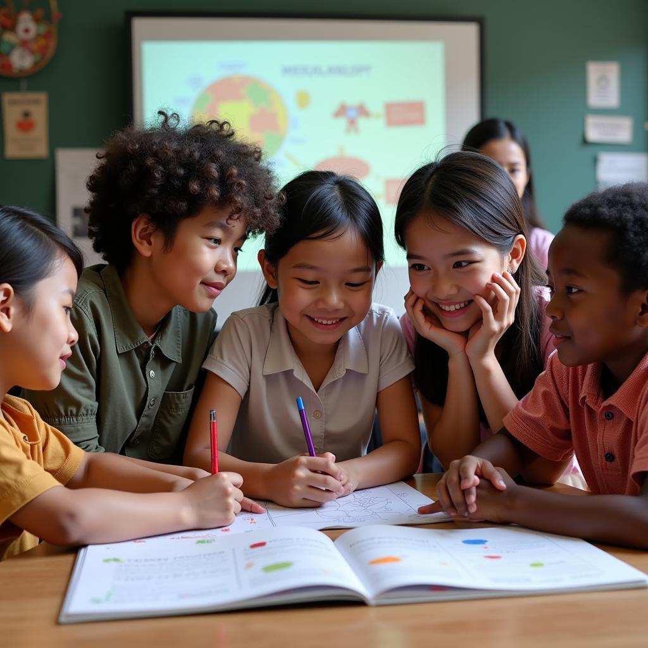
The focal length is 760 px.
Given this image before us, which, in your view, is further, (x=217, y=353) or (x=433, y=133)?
(x=433, y=133)

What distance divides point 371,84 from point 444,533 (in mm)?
2931

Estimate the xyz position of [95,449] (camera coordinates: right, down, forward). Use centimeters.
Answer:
(-39, 22, 132)

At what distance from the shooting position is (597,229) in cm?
109

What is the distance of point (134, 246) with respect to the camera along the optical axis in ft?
5.02

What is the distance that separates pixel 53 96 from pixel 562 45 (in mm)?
2387

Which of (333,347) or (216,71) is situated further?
(216,71)

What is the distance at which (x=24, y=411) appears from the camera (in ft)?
3.71

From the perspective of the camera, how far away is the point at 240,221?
1.46 m

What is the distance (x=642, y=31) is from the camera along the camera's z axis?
371 centimetres

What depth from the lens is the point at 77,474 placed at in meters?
1.18

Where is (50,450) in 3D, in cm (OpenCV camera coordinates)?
(-41, 19, 115)

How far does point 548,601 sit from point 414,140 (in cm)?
304

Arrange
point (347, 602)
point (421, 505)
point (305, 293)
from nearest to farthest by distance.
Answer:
point (347, 602) → point (421, 505) → point (305, 293)

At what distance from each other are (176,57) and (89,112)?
46cm

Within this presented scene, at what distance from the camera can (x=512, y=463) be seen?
4.03 ft

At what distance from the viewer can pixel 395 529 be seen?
36.7 inches

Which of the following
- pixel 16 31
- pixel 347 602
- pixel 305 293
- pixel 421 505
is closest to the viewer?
pixel 347 602

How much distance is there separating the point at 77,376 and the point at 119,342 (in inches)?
4.4

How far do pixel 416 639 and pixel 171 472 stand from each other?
64cm

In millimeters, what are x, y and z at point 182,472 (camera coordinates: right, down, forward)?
(-221, 232, 1194)

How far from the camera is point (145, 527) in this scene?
940mm

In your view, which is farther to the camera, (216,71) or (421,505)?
(216,71)
